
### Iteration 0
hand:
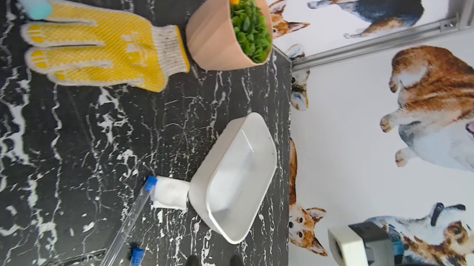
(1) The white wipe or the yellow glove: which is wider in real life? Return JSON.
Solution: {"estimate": "yellow glove"}
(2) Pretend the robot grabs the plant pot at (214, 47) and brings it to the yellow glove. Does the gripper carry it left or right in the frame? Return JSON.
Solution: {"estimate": "left"}
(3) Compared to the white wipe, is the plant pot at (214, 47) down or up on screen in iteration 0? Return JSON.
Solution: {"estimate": "up"}
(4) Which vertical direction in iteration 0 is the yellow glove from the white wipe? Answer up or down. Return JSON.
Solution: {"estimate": "up"}

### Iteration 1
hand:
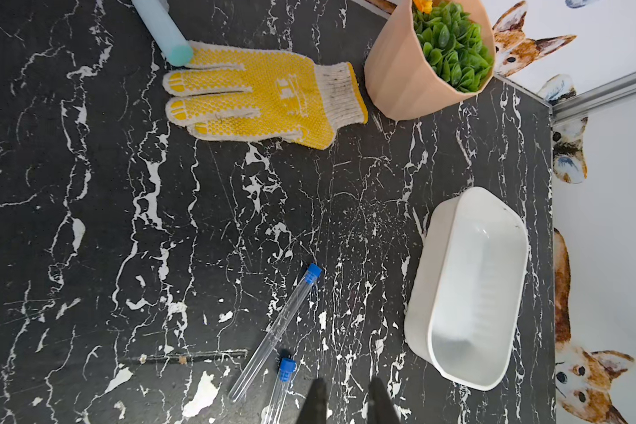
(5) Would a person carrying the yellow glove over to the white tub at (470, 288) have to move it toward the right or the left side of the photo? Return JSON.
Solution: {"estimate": "right"}
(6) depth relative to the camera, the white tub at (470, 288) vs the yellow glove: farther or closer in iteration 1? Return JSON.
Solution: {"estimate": "farther"}
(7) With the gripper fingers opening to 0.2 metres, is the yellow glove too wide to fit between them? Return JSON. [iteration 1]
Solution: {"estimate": false}
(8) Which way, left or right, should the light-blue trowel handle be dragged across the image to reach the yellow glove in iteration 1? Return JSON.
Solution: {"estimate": "right"}
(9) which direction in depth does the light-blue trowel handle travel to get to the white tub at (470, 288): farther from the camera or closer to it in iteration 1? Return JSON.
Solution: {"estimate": "farther"}
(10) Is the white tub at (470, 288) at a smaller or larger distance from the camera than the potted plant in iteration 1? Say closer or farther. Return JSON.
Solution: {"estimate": "farther"}
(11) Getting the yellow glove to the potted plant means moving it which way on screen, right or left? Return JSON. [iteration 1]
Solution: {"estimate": "right"}
